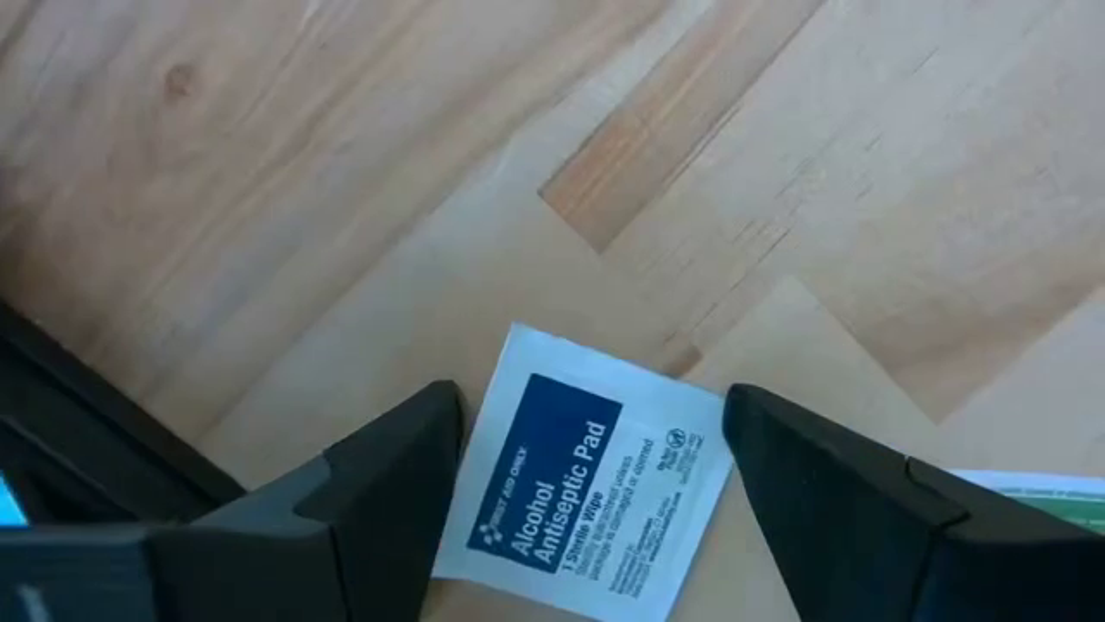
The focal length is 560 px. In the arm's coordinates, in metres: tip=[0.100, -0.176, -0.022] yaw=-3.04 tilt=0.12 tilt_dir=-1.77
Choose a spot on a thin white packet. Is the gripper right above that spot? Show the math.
Thin white packet: pixel (596, 465)
Going straight down, the gripper lands at: (607, 414)
Offset right in the picture ≈ -0.002 m
Offset up in the picture ≈ -0.010 m
Picture right, in the arm's axes = (cos(yaw), sin(yaw)) = (cos(-3.04), sin(-3.04)) = (-0.995, -0.101)
Picture up, in the arm's axes = (-sin(yaw), cos(yaw)) = (0.101, -0.995)
Move = offset right × picture right + offset up × picture up = -0.002 × (-0.995, -0.101) + (-0.010) × (0.101, -0.995) = (0.001, 0.010) m
Target = tip + move = (0.100, -0.176) + (0.001, 0.010) = (0.101, -0.166) m
Length of the move = √(0.001² + 0.010²) = 0.010 m
Lined up (within 0.02 m)? 0.010 < 0.02, so yes
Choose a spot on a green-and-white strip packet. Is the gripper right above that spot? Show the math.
Green-and-white strip packet: pixel (1067, 495)
Going straight down, the gripper lands at: (607, 414)
Offset right in the picture ≈ 0.094 m
Offset up in the picture ≈ -0.019 m
Picture right, in the arm's axes = (cos(yaw), sin(yaw)) = (cos(-3.04), sin(-3.04)) = (-0.995, -0.101)
Picture up, in the arm's axes = (-sin(yaw), cos(yaw)) = (0.101, -0.995)
Move = offset right × picture right + offset up × picture up = 0.094 × (-0.995, -0.101) + (-0.019) × (0.101, -0.995) = (-0.095, 0.009) m
Target = tip + move = (0.100, -0.176) + (-0.095, 0.009) = (0.005, -0.167) m
Length of the move = √((-0.095)² + 0.009²) = 0.095 m
Lined up (within 0.02 m)? 0.095 ≥ 0.02, so no
